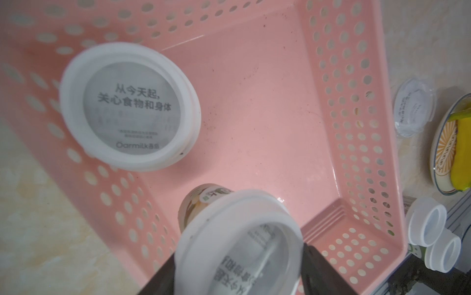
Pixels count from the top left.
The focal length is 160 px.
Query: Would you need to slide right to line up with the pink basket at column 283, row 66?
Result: Yep
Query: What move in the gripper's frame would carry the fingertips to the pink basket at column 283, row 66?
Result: 5.2 centimeters to the right, 8.7 centimeters up and 15.8 centimeters forward
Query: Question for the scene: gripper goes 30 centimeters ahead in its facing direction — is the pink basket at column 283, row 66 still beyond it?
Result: Nope
